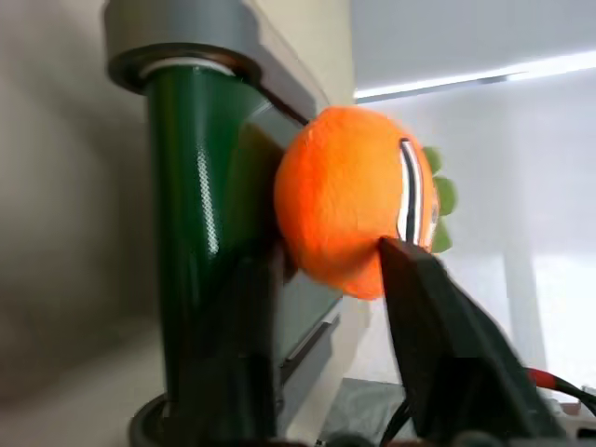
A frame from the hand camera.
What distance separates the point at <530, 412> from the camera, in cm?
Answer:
6.0 centimetres
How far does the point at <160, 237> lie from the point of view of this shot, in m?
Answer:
0.081 metres
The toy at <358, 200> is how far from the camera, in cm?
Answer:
10.0 centimetres
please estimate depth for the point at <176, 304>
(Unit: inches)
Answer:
3.3 inches
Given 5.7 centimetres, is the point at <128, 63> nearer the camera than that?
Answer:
no
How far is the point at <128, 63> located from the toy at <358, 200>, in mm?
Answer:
65 millimetres
